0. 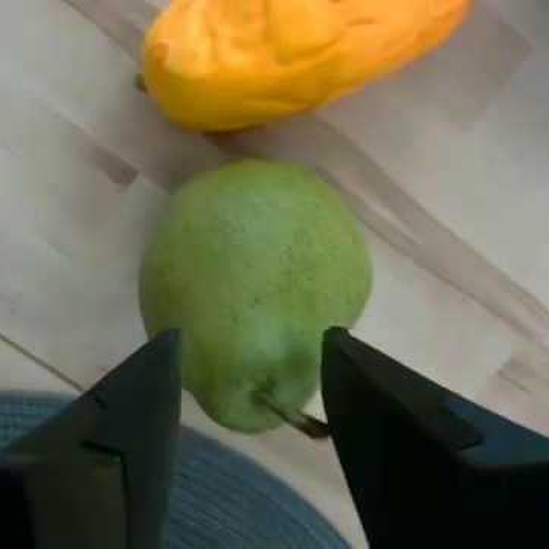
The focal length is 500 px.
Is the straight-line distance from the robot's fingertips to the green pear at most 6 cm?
yep
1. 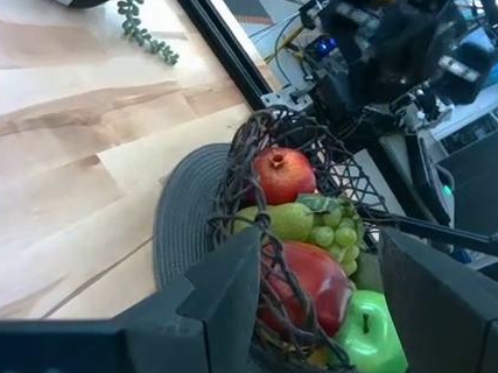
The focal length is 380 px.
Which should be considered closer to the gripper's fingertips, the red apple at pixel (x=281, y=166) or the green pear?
green pear
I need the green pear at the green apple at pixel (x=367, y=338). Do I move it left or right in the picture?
right
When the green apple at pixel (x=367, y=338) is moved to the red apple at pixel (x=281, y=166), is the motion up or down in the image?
up
